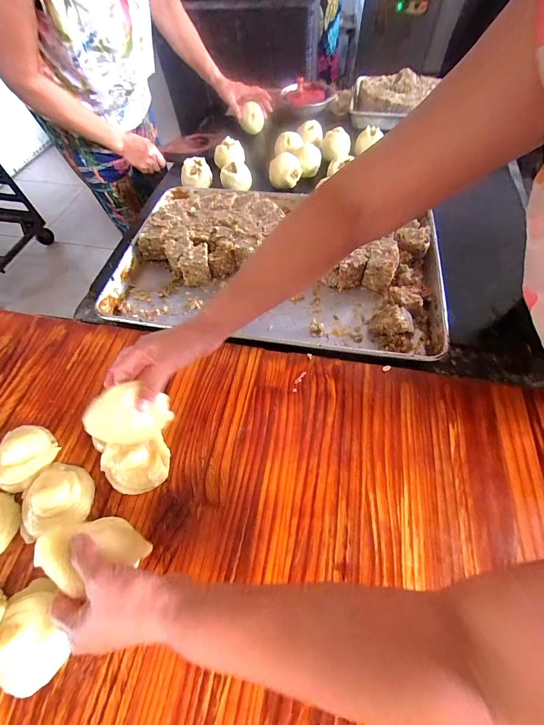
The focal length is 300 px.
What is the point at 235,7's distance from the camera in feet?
3.72

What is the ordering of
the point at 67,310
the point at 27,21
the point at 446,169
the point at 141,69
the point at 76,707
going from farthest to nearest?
the point at 67,310
the point at 141,69
the point at 27,21
the point at 76,707
the point at 446,169

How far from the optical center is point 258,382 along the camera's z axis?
45.0 centimetres

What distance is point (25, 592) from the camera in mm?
318

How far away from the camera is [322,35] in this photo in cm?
190.2

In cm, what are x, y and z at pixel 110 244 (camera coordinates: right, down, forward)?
(-101.0, -73.8, 184.6)

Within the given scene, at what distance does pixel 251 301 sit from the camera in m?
0.35

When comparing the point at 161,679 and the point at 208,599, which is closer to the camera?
the point at 208,599

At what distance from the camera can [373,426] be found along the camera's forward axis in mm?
411

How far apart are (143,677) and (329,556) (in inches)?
8.56

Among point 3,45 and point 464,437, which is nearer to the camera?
point 464,437

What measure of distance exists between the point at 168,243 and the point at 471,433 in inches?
23.88

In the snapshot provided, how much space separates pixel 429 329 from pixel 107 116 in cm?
100.1

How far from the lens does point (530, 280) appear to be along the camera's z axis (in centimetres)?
32.5

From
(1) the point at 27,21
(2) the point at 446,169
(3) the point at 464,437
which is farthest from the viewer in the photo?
(1) the point at 27,21

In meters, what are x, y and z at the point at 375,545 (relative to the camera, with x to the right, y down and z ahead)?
(0.118, 0.209, 0.337)

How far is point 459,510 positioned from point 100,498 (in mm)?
441

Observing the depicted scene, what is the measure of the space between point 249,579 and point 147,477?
0.17 metres

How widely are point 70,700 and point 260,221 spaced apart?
72.5 centimetres

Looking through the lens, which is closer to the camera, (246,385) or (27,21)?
(246,385)

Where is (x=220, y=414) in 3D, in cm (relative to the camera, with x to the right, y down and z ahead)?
(-7.4, 7.5, 42.5)

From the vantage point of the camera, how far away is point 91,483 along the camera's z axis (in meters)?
0.38

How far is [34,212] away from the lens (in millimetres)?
1664
